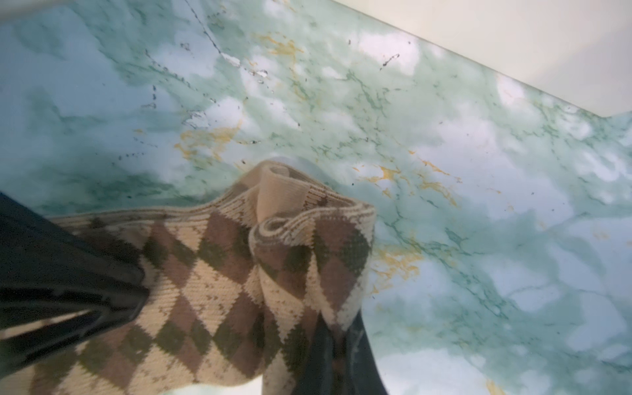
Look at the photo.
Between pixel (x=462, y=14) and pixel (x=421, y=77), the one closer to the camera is pixel (x=462, y=14).
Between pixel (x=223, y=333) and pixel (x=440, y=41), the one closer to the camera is pixel (x=223, y=333).
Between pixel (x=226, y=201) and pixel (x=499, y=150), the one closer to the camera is pixel (x=226, y=201).
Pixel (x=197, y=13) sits 11.8 cm from the camera.
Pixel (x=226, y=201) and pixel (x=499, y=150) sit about 16.1 cm from each other.
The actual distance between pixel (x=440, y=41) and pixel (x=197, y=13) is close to 13.7 cm.
